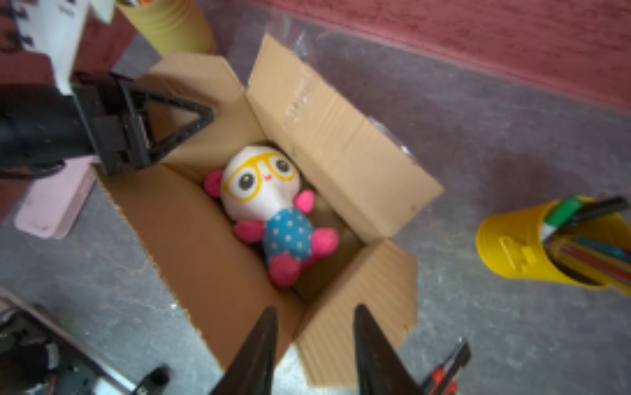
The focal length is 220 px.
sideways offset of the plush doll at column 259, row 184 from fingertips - 6.7 cm left.
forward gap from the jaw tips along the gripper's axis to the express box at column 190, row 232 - 12.8 cm.
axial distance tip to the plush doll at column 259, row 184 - 21.6 cm.
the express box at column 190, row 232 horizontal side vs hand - Left.
